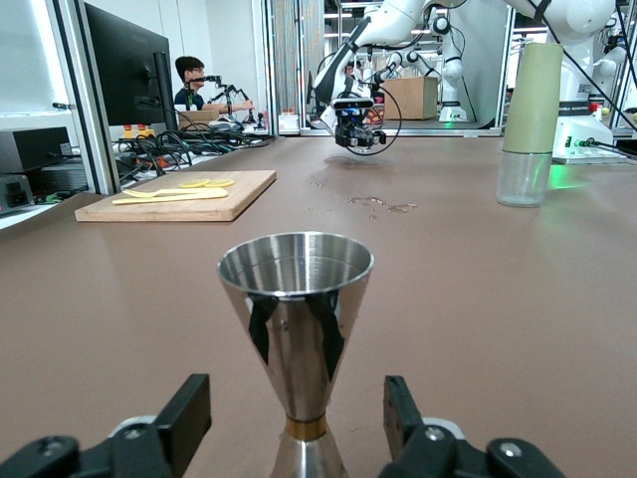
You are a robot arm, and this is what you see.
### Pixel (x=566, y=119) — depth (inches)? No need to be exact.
38 inches.

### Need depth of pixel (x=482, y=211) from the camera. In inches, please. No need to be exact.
23 inches.

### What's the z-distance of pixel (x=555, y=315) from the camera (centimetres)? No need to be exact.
30 centimetres.

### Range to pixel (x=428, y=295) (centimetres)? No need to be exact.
33 centimetres.

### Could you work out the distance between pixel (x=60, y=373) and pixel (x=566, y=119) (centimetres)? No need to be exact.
114 centimetres.

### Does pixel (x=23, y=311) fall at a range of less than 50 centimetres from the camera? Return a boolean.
True

